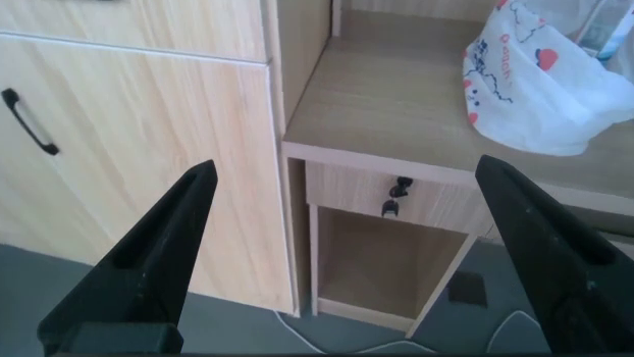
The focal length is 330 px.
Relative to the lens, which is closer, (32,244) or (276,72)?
(276,72)

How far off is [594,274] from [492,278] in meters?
1.205

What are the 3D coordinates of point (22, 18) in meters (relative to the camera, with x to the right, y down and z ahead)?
(-0.378, -0.206, 0.431)

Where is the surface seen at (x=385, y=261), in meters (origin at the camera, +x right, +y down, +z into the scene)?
(0.210, 0.254, 1.007)

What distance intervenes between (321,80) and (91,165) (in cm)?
47.6

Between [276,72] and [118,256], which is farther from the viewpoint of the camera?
[276,72]

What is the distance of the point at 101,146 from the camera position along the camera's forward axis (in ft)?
1.946

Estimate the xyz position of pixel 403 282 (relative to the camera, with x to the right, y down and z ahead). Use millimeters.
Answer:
(252, 302, 965)

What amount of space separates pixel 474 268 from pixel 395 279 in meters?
0.350

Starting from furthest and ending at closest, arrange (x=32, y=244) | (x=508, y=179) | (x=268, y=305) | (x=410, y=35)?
1. (x=32, y=244)
2. (x=268, y=305)
3. (x=410, y=35)
4. (x=508, y=179)

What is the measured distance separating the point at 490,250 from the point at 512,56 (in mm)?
921

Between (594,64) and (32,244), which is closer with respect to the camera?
(594,64)

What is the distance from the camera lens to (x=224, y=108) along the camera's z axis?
0.456 metres

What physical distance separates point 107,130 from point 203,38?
286mm

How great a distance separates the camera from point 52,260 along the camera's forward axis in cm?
129.2

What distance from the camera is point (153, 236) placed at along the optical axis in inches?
3.71

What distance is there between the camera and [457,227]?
541 millimetres

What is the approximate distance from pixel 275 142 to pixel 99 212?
1.884 feet

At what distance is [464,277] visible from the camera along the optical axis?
1114mm

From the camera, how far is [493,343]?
0.987 meters

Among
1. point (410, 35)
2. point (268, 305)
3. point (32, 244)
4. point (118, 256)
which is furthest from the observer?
point (32, 244)

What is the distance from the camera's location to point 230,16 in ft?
1.185

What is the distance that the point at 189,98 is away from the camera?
45.9cm
